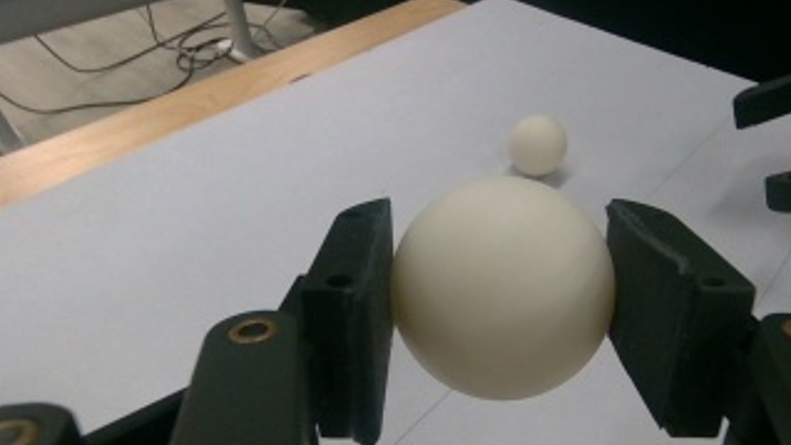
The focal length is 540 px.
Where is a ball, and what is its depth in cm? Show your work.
Pixel: (503, 277)
Opposite edges: (502, 177), (502, 399)
Size in the image = 399 - 177 = 222 px
Physical size ~ 4.4 cm
Distance = focal length * physical size / size in the image = 540 * 4.4 / 222 = 10.7 cm
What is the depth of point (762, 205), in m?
0.363
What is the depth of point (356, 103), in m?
0.436
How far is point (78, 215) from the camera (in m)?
0.332
